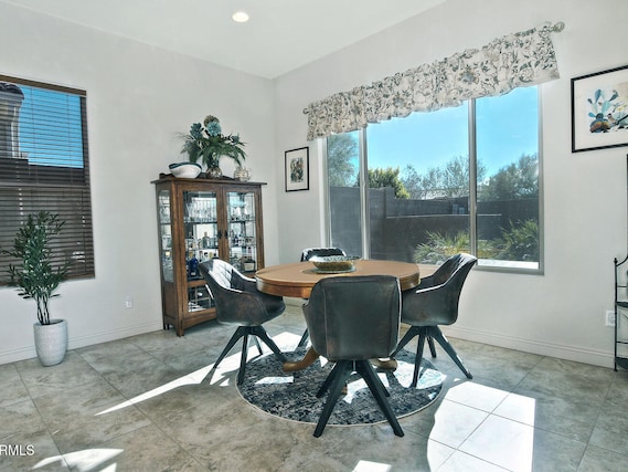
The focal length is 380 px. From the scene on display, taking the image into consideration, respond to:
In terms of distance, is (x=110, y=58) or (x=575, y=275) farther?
(x=110, y=58)

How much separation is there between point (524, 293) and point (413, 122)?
1.94 meters

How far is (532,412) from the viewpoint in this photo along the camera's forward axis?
85.0 inches

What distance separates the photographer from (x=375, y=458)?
5.86 ft

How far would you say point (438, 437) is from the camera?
1.95 m

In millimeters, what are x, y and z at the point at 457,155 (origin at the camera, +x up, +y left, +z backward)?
(754, -1340, -3548)

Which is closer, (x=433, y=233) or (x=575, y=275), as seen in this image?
(x=575, y=275)

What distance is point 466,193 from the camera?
137 inches

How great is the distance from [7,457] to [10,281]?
70.4 inches

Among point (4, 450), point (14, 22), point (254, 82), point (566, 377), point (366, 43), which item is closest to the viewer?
point (4, 450)

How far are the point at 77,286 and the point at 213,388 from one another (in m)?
1.89

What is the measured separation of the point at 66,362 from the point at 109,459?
172 centimetres

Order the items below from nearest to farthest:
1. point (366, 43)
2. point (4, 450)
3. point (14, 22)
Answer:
1. point (4, 450)
2. point (14, 22)
3. point (366, 43)

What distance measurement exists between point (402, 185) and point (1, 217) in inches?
144

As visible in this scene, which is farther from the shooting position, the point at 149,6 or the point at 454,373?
the point at 149,6

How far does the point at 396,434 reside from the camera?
1.96m

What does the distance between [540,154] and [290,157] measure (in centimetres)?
289

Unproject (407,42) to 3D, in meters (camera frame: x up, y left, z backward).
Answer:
(1.89, -0.91, -3.70)

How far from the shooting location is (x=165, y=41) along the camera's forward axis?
3.89 meters

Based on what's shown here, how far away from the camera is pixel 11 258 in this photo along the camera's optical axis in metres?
3.16

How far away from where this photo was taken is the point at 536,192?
307 cm

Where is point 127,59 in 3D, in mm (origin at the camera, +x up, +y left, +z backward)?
(1794, 1895, -3790)

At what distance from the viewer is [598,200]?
274cm
